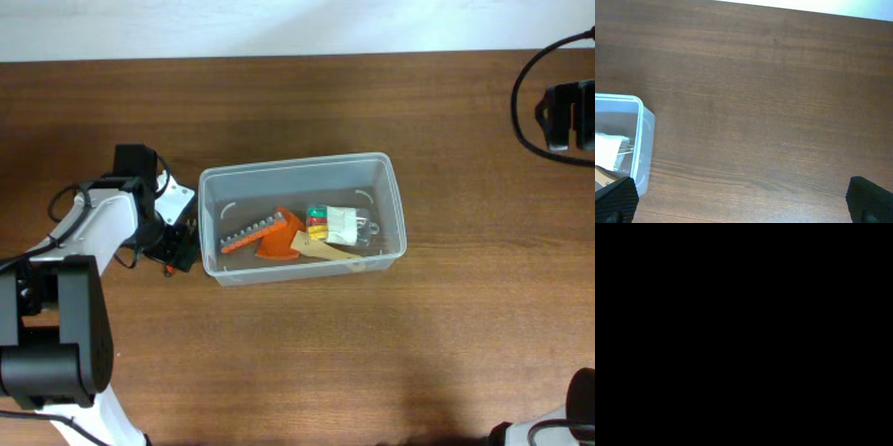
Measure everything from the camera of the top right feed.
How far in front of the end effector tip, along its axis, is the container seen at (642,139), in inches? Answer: Approximately 9.6 inches
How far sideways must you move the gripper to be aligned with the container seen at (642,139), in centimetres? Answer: Left by 16.8 centimetres
